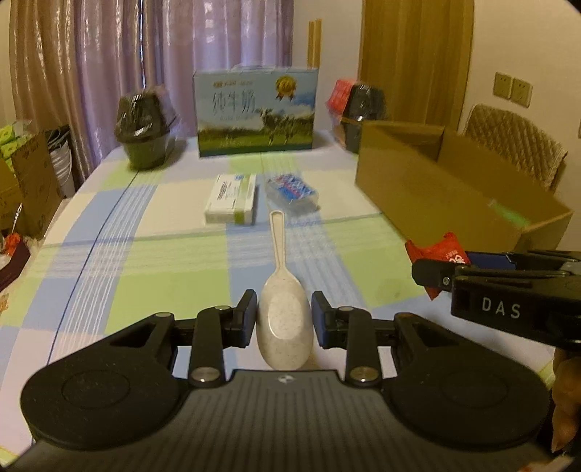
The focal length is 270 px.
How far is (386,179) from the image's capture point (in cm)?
39.2

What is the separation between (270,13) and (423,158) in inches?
52.96

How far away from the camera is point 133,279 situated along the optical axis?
0.296 m

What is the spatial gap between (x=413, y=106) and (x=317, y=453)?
986 millimetres

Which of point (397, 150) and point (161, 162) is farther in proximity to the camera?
point (161, 162)

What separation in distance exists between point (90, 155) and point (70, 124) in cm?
24.3

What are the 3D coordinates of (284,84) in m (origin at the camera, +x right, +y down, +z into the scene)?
(-0.004, -0.315, 0.523)

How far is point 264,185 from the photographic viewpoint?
0.488 m

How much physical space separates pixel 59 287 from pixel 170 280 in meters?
0.174

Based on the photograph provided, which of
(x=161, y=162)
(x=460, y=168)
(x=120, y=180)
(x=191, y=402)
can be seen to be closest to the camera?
(x=191, y=402)

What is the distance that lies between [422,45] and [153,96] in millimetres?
818

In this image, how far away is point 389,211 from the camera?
1.313 feet

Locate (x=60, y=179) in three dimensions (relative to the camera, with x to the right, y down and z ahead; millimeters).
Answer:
(-1198, -275, 1058)

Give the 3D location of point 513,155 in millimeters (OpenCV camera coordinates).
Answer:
(718, -239, 606)

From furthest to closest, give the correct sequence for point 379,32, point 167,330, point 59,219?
point 379,32 > point 59,219 > point 167,330

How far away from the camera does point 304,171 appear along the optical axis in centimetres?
54.2

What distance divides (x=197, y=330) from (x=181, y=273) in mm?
249

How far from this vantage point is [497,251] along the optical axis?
0.681 feet

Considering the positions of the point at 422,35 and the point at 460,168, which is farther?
the point at 422,35

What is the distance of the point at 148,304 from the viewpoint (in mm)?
268

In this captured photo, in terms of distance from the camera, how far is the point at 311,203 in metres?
0.415

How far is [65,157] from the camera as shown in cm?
107.1
